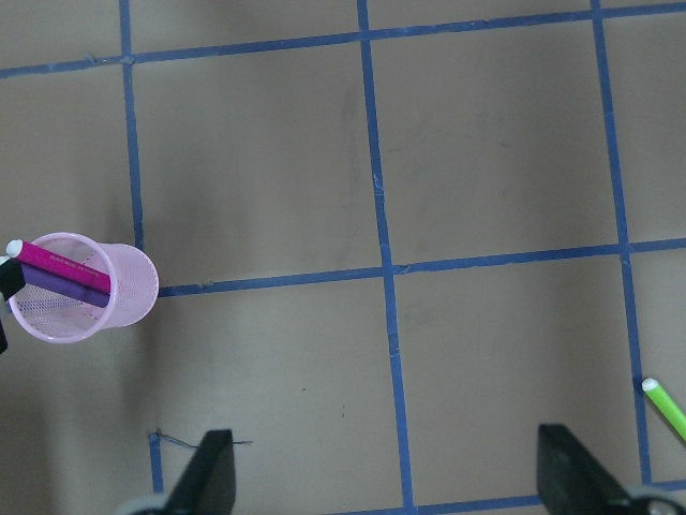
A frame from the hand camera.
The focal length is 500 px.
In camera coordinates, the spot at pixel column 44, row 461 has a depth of 0.496 meters.
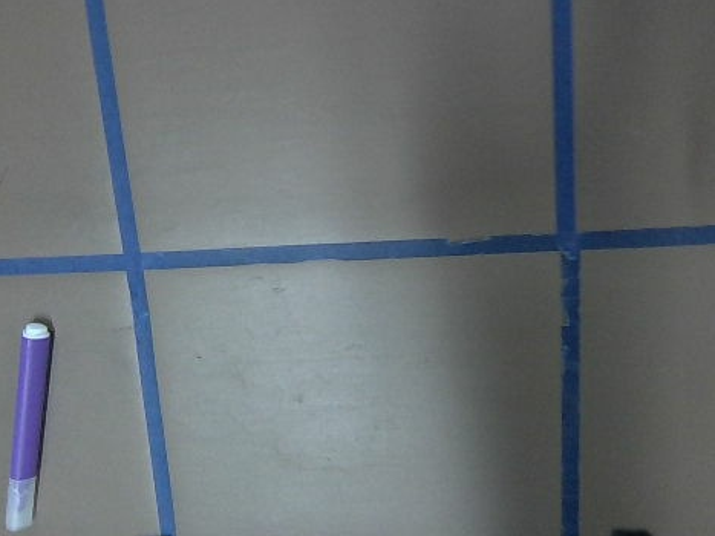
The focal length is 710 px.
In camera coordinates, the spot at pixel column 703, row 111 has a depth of 0.365 meters.
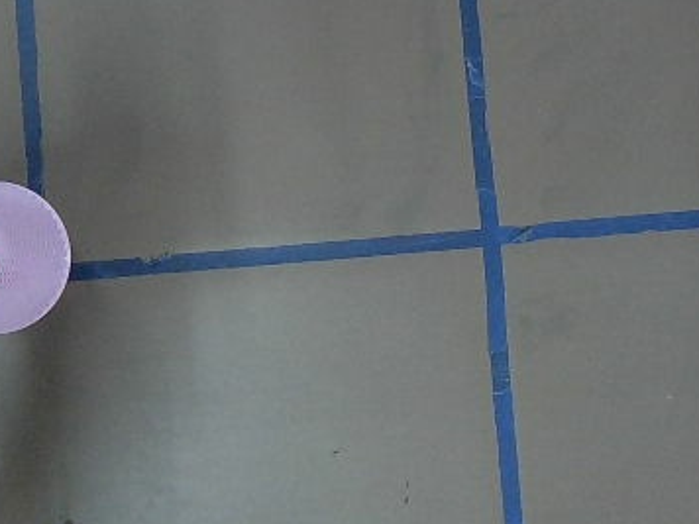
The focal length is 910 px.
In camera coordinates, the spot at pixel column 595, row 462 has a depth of 0.493 meters.
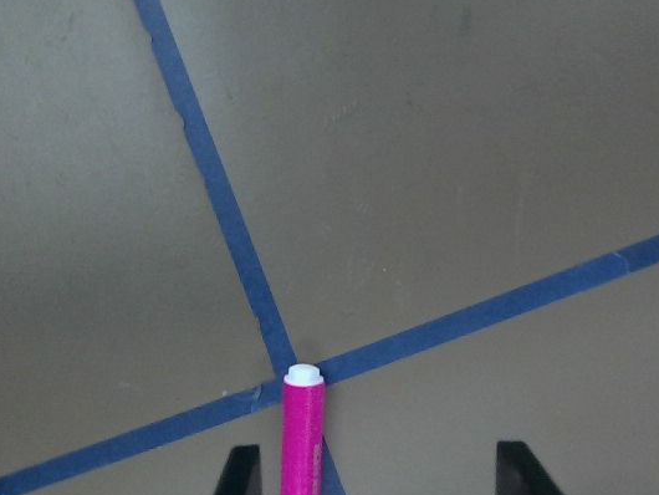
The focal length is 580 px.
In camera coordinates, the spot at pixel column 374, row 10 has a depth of 0.229 meters.
